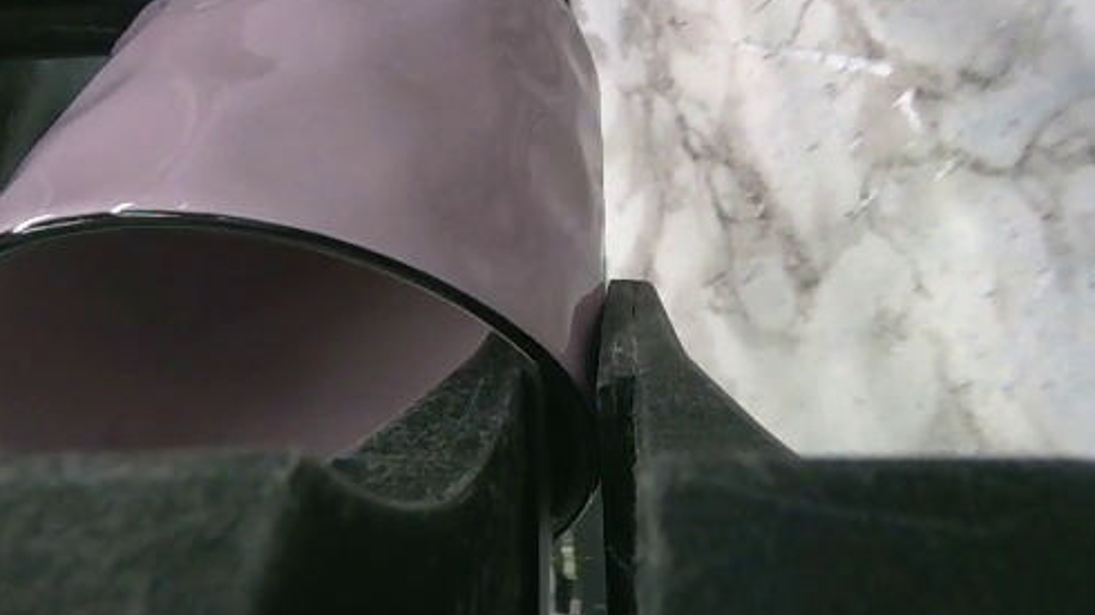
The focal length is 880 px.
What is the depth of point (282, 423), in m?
0.151
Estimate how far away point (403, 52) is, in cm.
12.0
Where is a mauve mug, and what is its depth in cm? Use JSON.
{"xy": [320, 180], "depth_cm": 9.9}
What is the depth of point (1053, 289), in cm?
27.5
